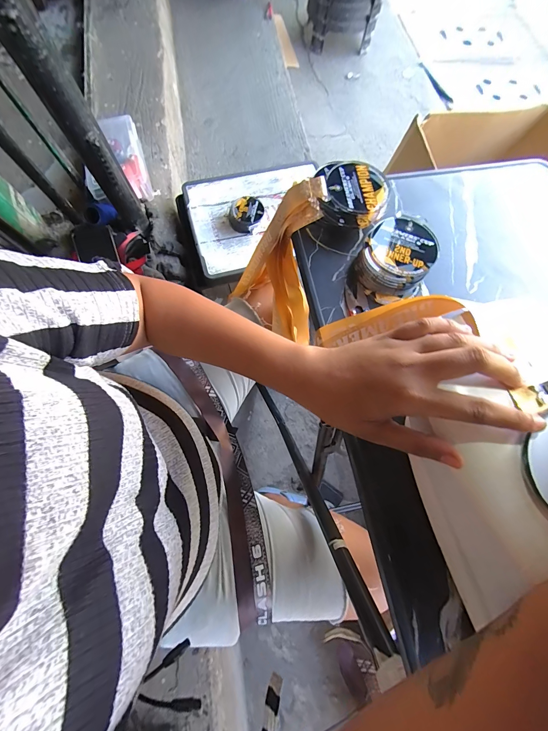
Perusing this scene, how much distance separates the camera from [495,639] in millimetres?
175

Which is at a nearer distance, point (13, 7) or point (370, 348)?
point (370, 348)

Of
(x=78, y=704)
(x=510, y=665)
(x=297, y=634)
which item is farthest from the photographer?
(x=297, y=634)

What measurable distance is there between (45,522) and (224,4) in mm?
1865

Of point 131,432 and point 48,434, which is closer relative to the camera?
point 48,434

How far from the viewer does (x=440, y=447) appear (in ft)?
0.678

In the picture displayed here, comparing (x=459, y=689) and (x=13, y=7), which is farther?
(x=13, y=7)

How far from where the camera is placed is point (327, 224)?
0.350m

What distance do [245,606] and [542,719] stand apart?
15.03 inches

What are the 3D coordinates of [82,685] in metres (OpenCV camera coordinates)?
(-0.091, 0.152, 0.140)

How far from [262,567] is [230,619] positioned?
0.249 feet

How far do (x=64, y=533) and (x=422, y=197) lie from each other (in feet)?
1.623

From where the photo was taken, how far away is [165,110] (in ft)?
2.626

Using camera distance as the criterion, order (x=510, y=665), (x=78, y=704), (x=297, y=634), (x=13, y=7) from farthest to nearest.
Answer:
(x=297, y=634) → (x=13, y=7) → (x=510, y=665) → (x=78, y=704)

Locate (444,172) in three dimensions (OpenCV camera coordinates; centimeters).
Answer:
(23.1, -26.5, 39.1)

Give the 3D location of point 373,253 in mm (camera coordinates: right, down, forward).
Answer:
(106, -122, 309)

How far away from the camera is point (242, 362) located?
28.1cm

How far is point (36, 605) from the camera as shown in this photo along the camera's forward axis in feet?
0.491

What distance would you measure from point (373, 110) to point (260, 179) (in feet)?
3.478

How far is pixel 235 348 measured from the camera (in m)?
0.276

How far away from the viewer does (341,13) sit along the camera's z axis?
4.037 feet

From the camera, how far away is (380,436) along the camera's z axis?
0.729 feet

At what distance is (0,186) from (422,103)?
1.752 m
